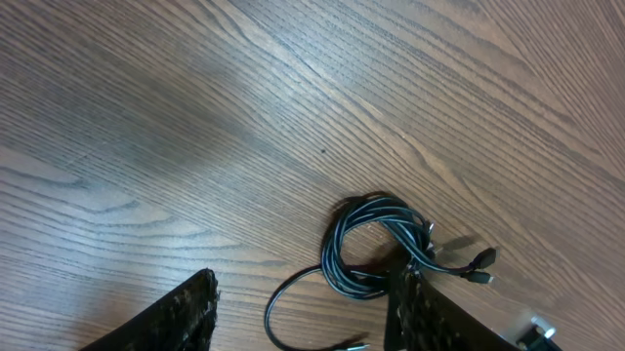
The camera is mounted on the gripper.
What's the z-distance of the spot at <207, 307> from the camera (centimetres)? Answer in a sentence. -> Along the camera's viewing axis, the spot at <207, 307> is 8.7 centimetres out.
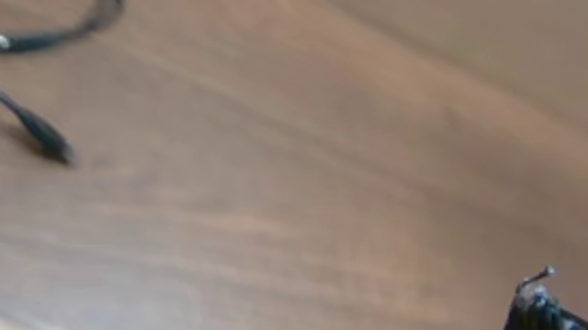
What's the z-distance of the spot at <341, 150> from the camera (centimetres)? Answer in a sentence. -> Along the camera's viewing axis, the spot at <341, 150> is 57.5 centimetres out.
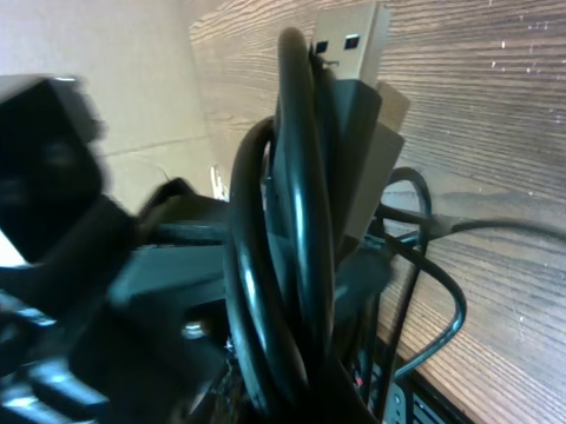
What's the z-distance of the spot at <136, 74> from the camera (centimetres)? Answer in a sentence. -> Along the camera's viewing axis, the spot at <136, 74> is 76.4 centimetres out.
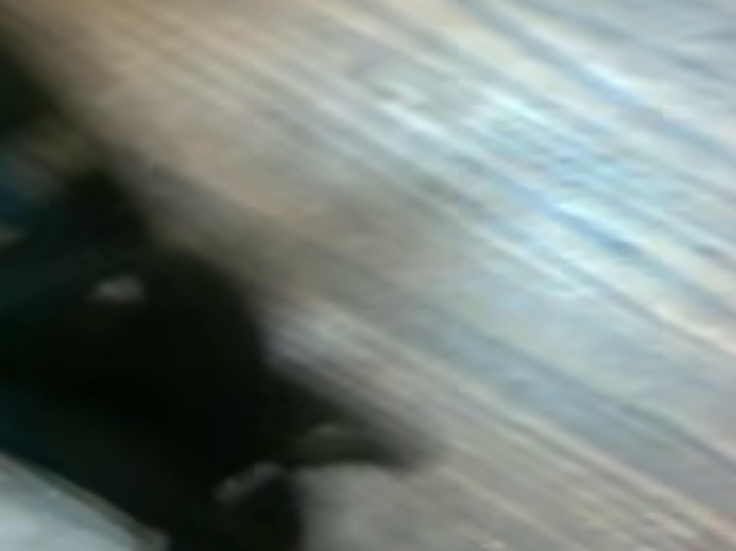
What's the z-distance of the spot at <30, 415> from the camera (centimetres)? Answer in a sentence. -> Along the camera's viewing axis, the spot at <30, 415> is 24.4 centimetres out.
